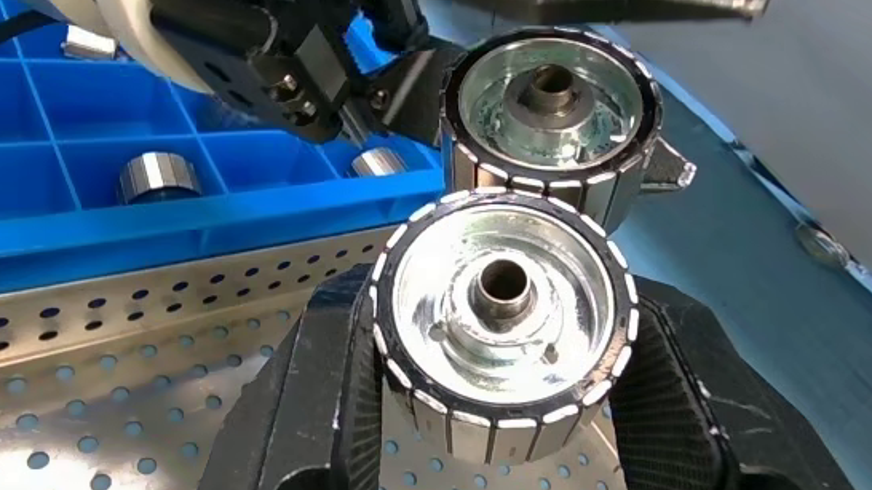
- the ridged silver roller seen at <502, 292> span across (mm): 33
